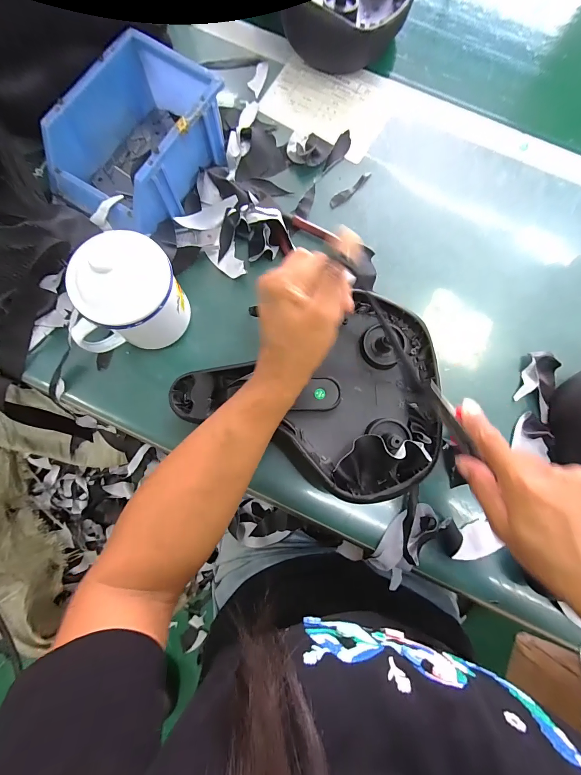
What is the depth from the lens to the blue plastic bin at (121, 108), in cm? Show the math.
Edge pixels: (198, 64), (76, 208)
Actual span across the view ~ 20.2 cm
Span in pixels = sqrt((198 - 76)**2 + (208 - 64)**2) = 189 px
Focal length ~ 320 px
Distance = focal length * actual span / span in pixels = 320 * 20.2 / 189 = 34.2 cm
